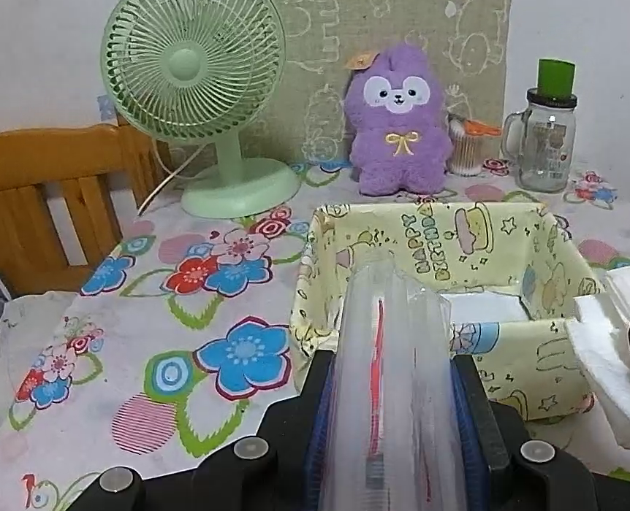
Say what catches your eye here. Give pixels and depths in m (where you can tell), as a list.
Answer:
- clear plastic pack [392,439]
- green desk fan [199,89]: 0.454 m
- purple plush toy [397,133]: 0.567 m
- yellow cartoon-print fabric box [553,271]: 0.307 m
- wooden headboard [5,198]: 0.763 m

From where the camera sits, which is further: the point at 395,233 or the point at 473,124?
the point at 473,124

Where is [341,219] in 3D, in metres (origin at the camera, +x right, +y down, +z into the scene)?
(0.021, -0.029, 0.363)

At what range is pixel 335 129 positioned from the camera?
700mm

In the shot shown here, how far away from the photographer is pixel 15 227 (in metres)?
0.798

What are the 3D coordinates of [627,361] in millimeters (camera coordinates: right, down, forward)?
(96, 34, 113)

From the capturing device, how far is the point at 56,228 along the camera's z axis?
822 mm

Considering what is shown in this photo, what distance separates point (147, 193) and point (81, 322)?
14.10 inches

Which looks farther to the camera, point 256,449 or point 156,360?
point 156,360

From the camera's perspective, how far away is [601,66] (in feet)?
1.939

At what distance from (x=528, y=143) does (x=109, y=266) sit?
1.862 ft

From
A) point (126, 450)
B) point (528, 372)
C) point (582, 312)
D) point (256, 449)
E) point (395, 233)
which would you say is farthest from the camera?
point (395, 233)

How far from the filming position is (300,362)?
0.245 m

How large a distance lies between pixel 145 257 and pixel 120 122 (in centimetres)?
29.0

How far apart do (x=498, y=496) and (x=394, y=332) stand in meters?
0.053

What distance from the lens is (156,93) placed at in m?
0.456

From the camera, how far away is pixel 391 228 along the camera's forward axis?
0.361m

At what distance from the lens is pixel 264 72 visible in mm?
468
